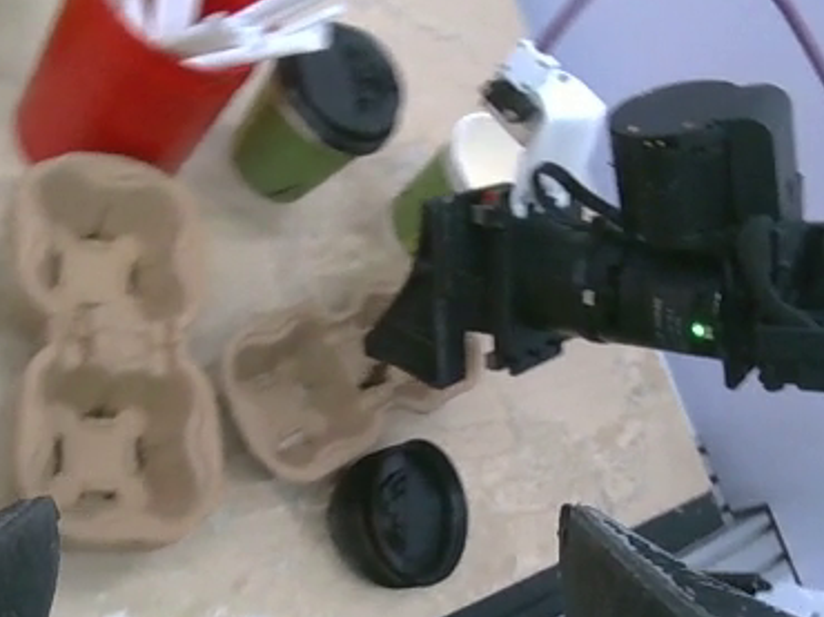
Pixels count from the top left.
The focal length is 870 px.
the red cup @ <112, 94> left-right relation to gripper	Left
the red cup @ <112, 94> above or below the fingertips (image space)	Above
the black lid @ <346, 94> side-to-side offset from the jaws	Right: 7mm
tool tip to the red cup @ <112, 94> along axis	340mm
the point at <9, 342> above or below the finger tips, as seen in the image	Above
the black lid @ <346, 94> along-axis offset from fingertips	410mm
